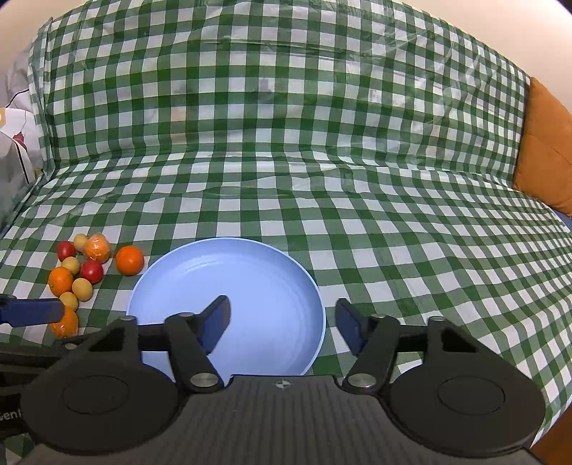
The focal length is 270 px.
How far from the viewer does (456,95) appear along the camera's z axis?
0.519 metres

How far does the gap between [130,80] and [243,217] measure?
1.284 ft

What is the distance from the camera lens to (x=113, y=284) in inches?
10.94

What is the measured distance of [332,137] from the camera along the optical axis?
0.565m

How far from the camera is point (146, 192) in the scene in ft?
1.360

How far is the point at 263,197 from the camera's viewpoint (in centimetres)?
42.7

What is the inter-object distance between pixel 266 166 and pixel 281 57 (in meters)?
0.241

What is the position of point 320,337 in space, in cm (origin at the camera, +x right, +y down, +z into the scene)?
(3.4, 9.0, 23.3)

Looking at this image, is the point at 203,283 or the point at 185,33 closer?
the point at 203,283

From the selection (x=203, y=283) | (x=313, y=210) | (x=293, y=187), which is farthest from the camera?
(x=293, y=187)

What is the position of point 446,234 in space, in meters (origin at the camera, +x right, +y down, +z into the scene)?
(0.288, -0.008, 0.410)

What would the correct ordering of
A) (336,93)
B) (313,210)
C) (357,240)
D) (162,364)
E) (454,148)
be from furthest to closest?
(454,148), (336,93), (313,210), (357,240), (162,364)

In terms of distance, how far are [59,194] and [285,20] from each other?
57.8 centimetres

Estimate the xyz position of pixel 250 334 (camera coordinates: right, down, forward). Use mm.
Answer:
(-32, 94, 251)

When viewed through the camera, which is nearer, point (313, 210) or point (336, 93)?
point (313, 210)

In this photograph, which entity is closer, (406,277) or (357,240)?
(406,277)

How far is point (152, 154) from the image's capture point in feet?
1.673

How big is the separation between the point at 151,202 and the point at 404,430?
1.427ft

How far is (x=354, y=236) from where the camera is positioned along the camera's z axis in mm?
381

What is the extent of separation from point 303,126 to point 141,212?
37.4 cm

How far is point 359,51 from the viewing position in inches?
18.15

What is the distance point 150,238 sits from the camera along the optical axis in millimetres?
339

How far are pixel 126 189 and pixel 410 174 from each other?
1.900 ft
